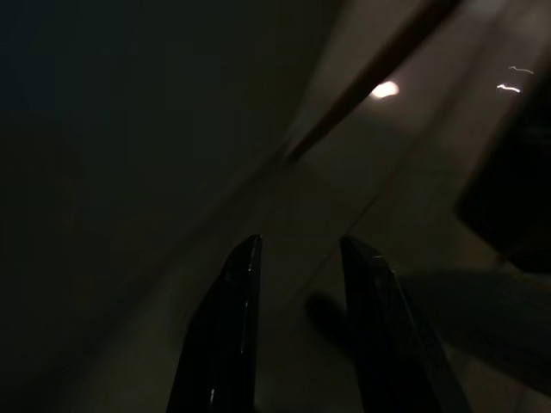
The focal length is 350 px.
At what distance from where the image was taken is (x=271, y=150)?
2.563ft

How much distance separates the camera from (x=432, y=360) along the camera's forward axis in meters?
0.07

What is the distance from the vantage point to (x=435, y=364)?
67 mm

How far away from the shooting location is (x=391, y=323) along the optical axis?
71 mm

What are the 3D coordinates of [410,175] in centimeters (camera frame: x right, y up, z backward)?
(37.0, 8.8, -94.3)

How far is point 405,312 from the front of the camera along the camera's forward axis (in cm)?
7.4

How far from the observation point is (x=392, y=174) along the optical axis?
93.1 cm

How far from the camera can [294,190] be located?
0.85 meters

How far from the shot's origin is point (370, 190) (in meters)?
0.90

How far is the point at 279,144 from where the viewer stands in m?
0.81
